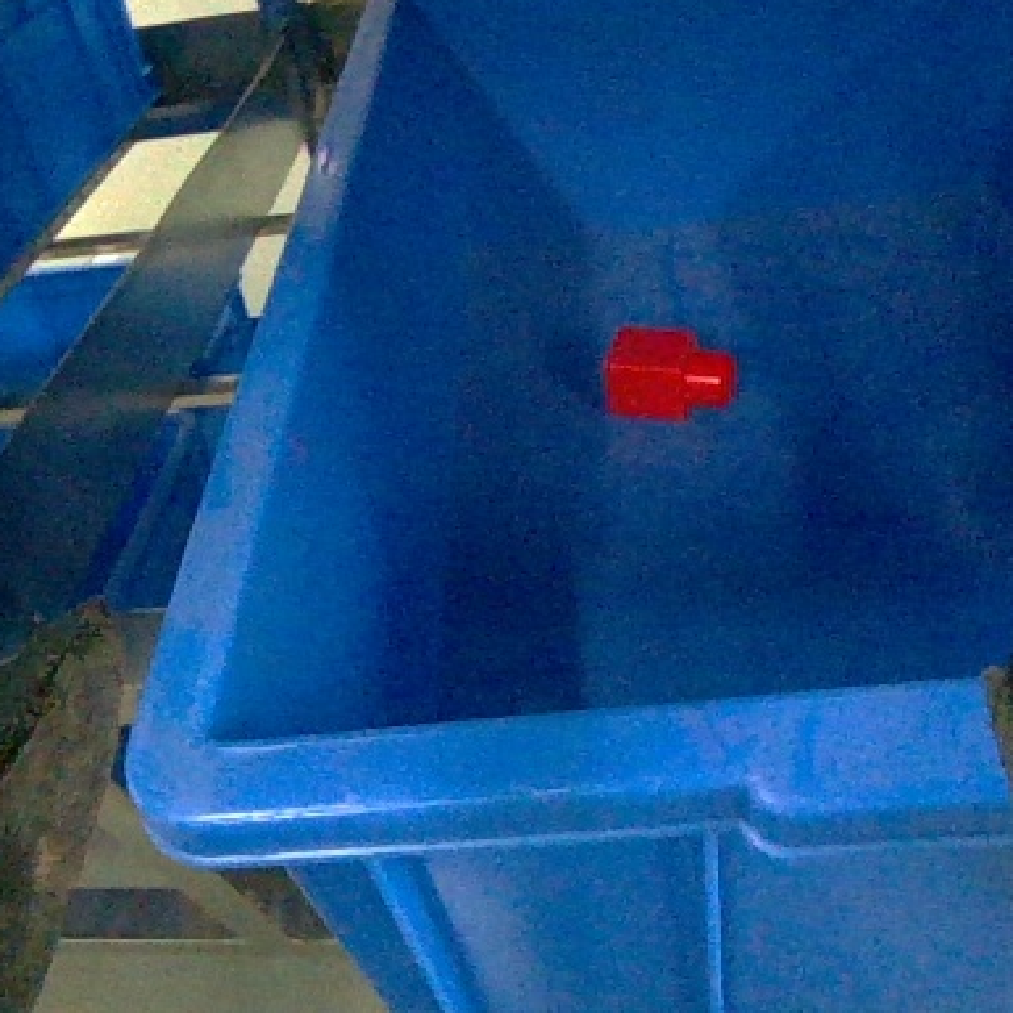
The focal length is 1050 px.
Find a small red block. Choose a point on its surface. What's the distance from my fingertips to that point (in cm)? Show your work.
Where the fingertips would meet: pixel (560, 639), depth ≈ 10.1 cm
Small red block: pixel (669, 374), depth ≈ 49.5 cm
Forward = object depth - fingertip depth = 49.5 - 10.1 = 39.4 cm
Right of the fingertips ≈ 8.6 cm
Down from the fingertips ≈ -3.6 cm
Distance = sqrt(forward^2 + right^2 + down^2) = sqrt(39.4^2 + 8.6^2 + (-3.6)^2) = 40.5 cm
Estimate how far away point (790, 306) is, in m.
0.562
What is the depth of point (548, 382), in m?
0.548
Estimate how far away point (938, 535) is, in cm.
43.1
